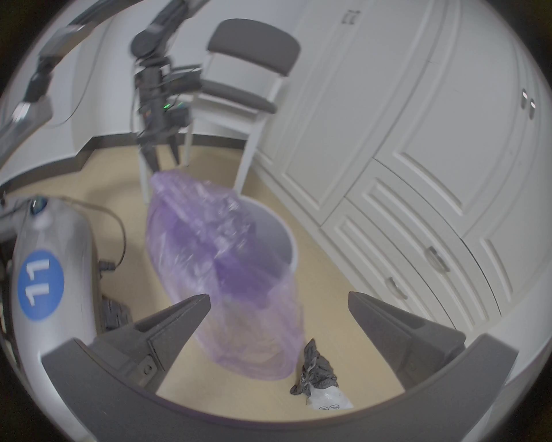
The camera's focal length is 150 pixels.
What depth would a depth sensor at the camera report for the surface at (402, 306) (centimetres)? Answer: It's 41.6cm away.
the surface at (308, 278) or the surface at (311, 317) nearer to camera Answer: The closer one is the surface at (311, 317).
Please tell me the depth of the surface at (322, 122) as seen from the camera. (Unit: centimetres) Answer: 55.4cm or so.
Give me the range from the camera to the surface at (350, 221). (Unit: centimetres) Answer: Roughly 55.7cm from the viewpoint.
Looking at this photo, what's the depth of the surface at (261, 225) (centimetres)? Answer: Its depth is about 34.8cm.
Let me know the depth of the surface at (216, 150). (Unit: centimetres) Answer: That's 101.5cm.
